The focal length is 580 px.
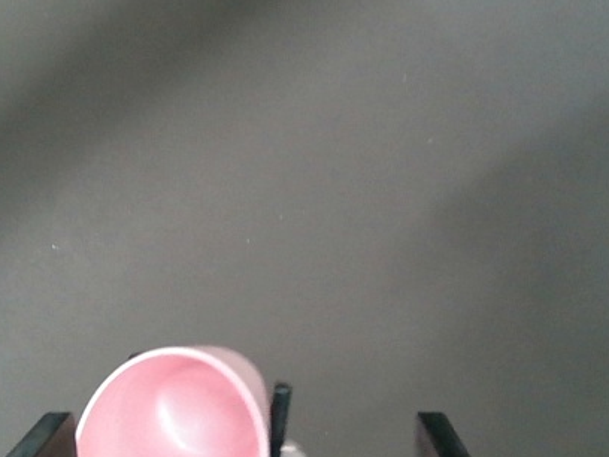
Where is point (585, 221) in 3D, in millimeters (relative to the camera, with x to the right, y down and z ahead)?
(272, -7, 573)

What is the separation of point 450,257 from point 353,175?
0.416 ft

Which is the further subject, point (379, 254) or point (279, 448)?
point (379, 254)

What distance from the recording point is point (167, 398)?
0.990ft

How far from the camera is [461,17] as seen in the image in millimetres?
549

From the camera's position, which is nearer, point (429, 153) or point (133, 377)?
point (133, 377)

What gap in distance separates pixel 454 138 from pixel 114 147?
1.115 feet

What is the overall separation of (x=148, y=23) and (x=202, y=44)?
5.8cm

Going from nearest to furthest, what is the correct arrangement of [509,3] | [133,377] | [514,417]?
1. [133,377]
2. [509,3]
3. [514,417]

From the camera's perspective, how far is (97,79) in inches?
22.55

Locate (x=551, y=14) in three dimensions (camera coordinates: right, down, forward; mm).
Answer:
(228, -199, 545)

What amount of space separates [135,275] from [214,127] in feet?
0.58

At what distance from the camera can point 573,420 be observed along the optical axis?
60.4 centimetres

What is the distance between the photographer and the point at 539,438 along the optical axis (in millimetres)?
608

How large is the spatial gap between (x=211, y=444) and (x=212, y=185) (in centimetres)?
32.5

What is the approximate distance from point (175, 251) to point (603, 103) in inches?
17.35

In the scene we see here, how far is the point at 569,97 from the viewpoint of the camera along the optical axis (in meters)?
0.56

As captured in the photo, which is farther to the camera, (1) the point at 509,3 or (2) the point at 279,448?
(1) the point at 509,3

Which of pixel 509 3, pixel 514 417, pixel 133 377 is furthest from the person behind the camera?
pixel 514 417

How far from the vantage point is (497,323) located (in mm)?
592

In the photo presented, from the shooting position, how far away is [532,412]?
1.983 ft

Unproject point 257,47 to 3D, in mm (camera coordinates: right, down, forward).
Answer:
(-46, -177, 561)

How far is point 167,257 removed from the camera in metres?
0.60
